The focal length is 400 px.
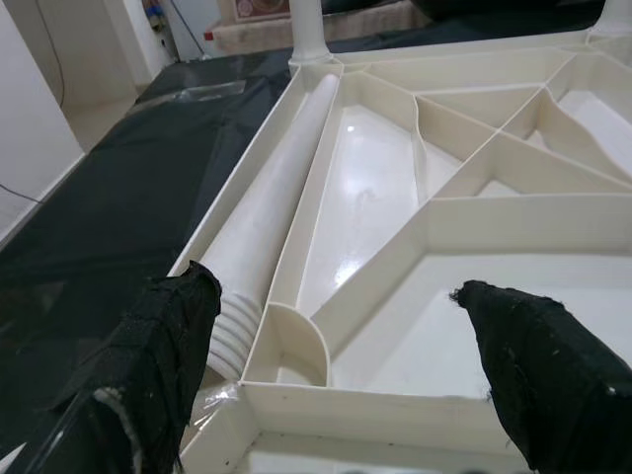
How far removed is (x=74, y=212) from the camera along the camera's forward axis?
1.105ft

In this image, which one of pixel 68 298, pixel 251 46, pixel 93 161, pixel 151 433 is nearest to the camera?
pixel 151 433

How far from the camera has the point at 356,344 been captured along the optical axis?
167 mm

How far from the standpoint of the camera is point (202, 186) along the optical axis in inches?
13.51

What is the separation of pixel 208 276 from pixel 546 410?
75 mm

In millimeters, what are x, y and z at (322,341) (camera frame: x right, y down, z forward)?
(1, 38, 151)

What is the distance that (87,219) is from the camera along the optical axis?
32.6cm

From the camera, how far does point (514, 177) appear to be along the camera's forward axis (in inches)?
9.46

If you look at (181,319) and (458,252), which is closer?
(181,319)

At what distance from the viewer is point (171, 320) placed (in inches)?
2.87

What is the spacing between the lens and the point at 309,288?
0.196 metres

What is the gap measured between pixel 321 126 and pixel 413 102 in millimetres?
75

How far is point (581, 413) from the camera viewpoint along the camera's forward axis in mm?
61

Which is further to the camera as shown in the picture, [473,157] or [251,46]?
[251,46]

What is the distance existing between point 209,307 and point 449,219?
13.7cm

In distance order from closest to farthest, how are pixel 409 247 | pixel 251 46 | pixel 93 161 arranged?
pixel 409 247 < pixel 93 161 < pixel 251 46

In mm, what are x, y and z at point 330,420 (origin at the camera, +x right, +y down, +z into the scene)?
(3, 60, 134)

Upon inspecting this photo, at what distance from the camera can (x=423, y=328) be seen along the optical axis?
169mm

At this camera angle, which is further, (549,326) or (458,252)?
(458,252)

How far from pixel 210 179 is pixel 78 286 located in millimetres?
138

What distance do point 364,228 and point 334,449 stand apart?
4.77 inches

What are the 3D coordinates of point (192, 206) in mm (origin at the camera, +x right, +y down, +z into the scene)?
(-102, -26, 317)

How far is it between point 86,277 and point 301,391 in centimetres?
20.3
